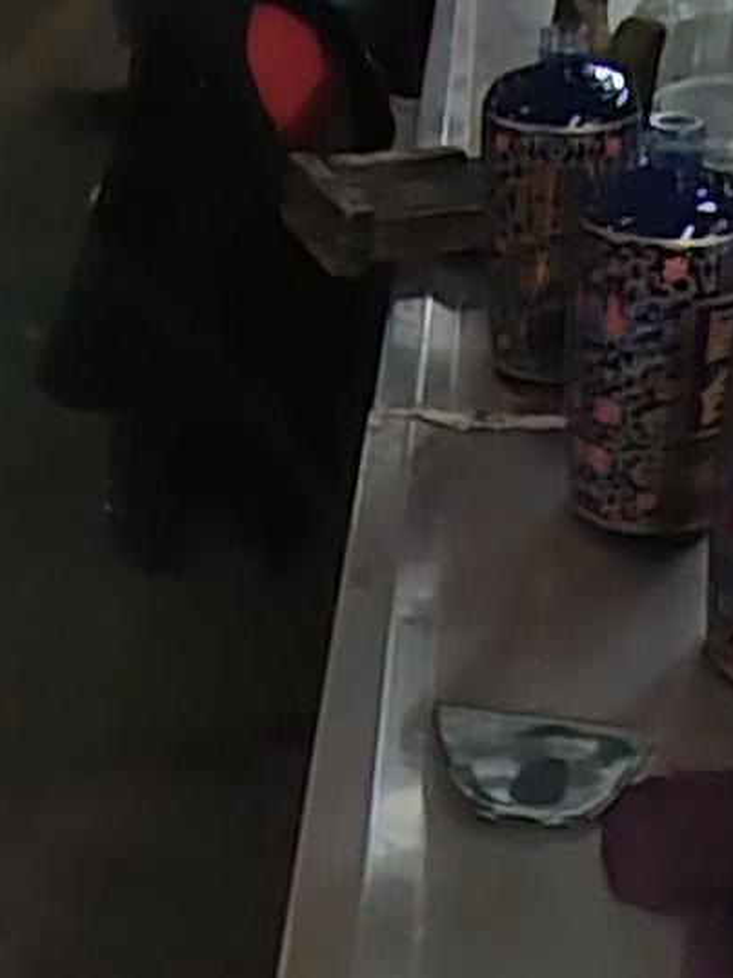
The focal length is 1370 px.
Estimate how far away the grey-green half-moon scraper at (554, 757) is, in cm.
51.2
